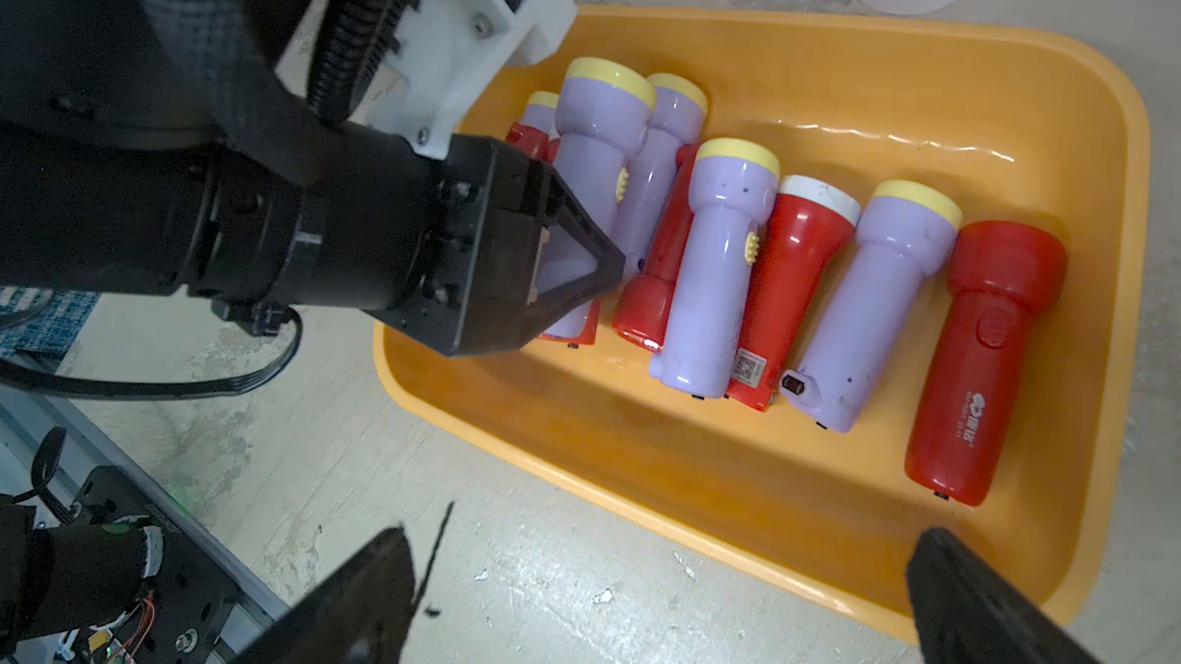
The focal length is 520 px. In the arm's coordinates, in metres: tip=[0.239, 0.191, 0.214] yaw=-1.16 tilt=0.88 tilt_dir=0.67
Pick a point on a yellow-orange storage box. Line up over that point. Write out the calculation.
Yellow-orange storage box: pixel (734, 534)
Going straight down, the gripper lands at: (772, 521)
Gap right in the image ≈ -0.014 m
Gap up in the image ≈ -0.004 m
Image right, in the arm's axes = (cos(yaw), sin(yaw)) = (cos(-1.16), sin(-1.16)) = (0.399, -0.917)
Image up, in the arm's axes = (-sin(yaw), cos(yaw)) = (0.917, 0.399)
Move = gap right × image right + gap up × image up = -0.014 × (0.399, -0.917) + (-0.004) × (0.917, 0.399) = (-0.009, 0.011) m
Goal = tip + move = (0.239, 0.191) + (-0.009, 0.011) = (0.230, 0.202) m
Length of the move = √((-0.009)² + 0.011²) = 0.014 m
Lined up before the move (within 0.02 m)? 0.014 < 0.02, so yes
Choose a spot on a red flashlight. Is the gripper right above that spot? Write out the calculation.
Red flashlight: pixel (986, 357)
Going straight down, the gripper lands at: (772, 521)
Gap right in the image ≈ 0.102 m
Gap up in the image ≈ 0.066 m
Image right, in the arm's axes = (cos(yaw), sin(yaw)) = (cos(-1.16), sin(-1.16)) = (0.399, -0.917)
Image up, in the arm's axes = (-sin(yaw), cos(yaw)) = (0.917, 0.399)
Move = gap right × image right + gap up × image up = 0.102 × (0.399, -0.917) + 0.066 × (0.917, 0.399) = (0.101, -0.067) m
Goal = tip + move = (0.239, 0.191) + (0.101, -0.067) = (0.340, 0.124) m
Length of the move = √(0.101² + (-0.067)²) = 0.121 m
Lined up (within 0.02 m)? 0.121 ≥ 0.02, so no
